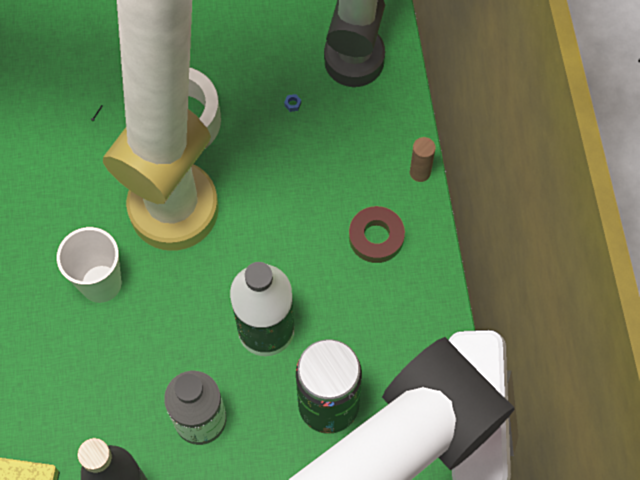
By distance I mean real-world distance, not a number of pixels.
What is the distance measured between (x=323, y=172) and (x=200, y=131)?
0.792 ft

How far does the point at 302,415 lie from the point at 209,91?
1.422ft

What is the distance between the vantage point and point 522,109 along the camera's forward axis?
1578 mm

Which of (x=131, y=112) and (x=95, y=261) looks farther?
(x=95, y=261)

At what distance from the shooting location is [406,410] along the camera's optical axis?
3.299 ft

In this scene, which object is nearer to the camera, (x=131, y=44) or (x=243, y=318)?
(x=131, y=44)

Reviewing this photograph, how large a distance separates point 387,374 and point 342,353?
0.534 feet

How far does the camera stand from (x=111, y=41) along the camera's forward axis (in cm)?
166.6

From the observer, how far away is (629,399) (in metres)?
1.256

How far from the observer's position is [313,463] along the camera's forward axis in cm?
95.0

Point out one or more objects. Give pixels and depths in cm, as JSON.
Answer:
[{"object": "jar", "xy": [328, 386], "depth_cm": 132.7}, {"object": "cup", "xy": [91, 263], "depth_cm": 152.7}]

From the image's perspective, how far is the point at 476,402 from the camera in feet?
3.367

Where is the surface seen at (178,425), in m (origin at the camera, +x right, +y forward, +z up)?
(-0.158, 1.388, -0.207)

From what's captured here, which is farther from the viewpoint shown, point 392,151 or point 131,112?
point 392,151

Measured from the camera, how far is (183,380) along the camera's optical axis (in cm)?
134.2

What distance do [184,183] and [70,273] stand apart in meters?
0.177

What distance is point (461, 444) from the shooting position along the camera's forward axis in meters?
1.020

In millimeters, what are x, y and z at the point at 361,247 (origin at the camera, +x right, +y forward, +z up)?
(51, 1530, -9)
